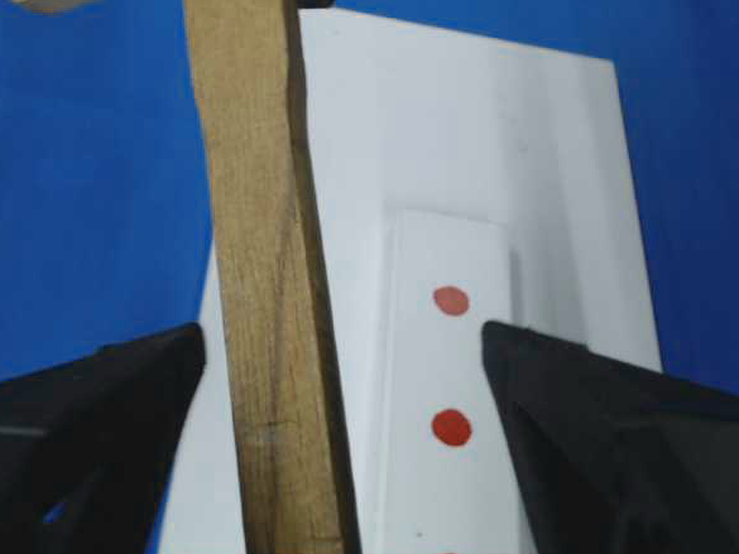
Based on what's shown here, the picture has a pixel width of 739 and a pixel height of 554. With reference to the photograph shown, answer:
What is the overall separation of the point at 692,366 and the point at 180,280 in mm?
248

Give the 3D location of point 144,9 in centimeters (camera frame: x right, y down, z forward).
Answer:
(-12.5, -14.9, 45.5)

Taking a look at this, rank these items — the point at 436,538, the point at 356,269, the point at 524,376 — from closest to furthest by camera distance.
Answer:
1. the point at 524,376
2. the point at 436,538
3. the point at 356,269

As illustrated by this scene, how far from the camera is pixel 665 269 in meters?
0.429

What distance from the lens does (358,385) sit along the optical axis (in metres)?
0.360

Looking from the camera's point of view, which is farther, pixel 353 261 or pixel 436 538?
pixel 353 261

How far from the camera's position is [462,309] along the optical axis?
1.202ft

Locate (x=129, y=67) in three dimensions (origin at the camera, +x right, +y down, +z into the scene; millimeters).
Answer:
(-126, -110, 431)

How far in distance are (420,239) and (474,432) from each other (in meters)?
0.096

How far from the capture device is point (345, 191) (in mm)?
415

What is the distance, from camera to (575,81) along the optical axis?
49.1 cm

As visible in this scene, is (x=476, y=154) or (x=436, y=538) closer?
(x=436, y=538)

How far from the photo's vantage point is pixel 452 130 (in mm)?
451

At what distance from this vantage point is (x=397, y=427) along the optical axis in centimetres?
33.2

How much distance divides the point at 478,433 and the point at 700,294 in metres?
0.162

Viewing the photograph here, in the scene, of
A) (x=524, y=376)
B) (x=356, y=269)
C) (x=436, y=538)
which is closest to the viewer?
(x=524, y=376)

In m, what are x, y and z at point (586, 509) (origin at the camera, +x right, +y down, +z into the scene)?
(0.033, 0.035, 0.123)

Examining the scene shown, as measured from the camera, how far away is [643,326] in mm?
407

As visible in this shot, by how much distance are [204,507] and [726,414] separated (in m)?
0.263

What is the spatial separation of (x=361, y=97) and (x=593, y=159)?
133 millimetres

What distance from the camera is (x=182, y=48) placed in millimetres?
446

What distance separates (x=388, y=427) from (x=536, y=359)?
214mm
